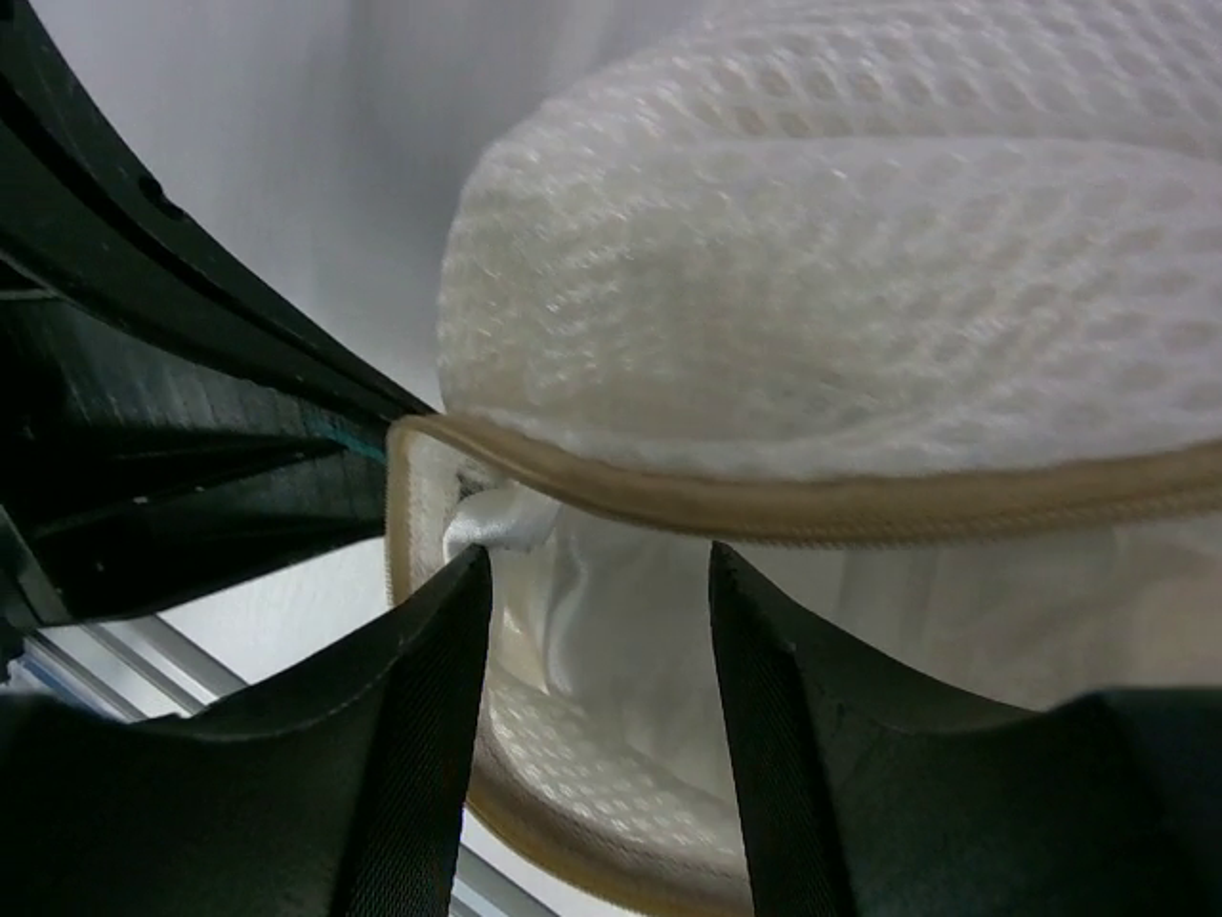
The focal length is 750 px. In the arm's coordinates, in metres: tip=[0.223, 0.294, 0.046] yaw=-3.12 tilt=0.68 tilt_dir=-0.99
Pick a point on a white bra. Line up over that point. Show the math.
White bra: pixel (611, 612)
Where the gripper would land: (605, 556)
Offset right in the image ≈ 0.003 m
Offset up in the image ≈ -0.010 m
Image right, in the arm's axes = (cos(yaw), sin(yaw)) = (cos(-3.12), sin(-3.12)) = (-1.000, -0.022)
Image up, in the arm's axes = (-sin(yaw), cos(yaw)) = (0.022, -1.000)
Move = offset right · image right + offset up · image up = 0.003 · (-1.000, -0.022) + (-0.010) · (0.022, -1.000) = (-0.003, 0.010) m
New position = tip + move = (0.223, 0.294) + (-0.003, 0.010) = (0.220, 0.304) m
Length of the move = √((-0.003)² + 0.010²) = 0.010 m
Already lined up (within 0.02 m)? 0.010 < 0.02, so yes
